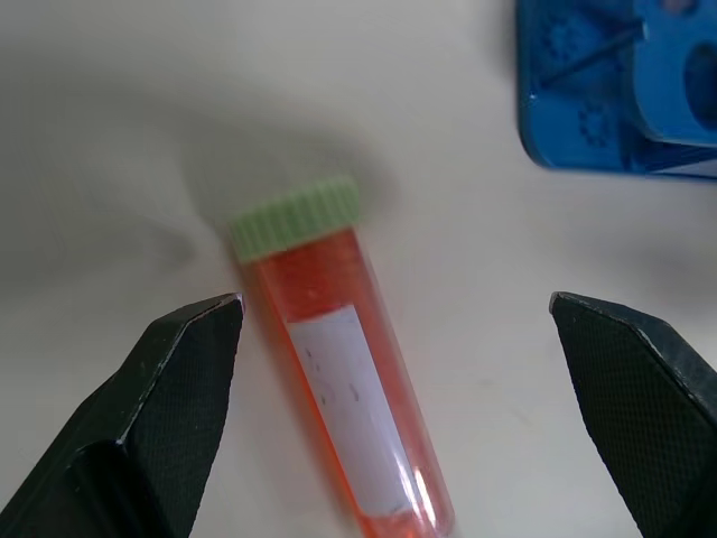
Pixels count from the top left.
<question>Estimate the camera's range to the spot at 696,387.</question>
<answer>~61 mm.</answer>
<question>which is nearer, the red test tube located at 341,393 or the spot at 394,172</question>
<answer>The red test tube located at 341,393.</answer>
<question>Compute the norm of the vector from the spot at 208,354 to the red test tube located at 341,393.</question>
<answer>~41 mm.</answer>
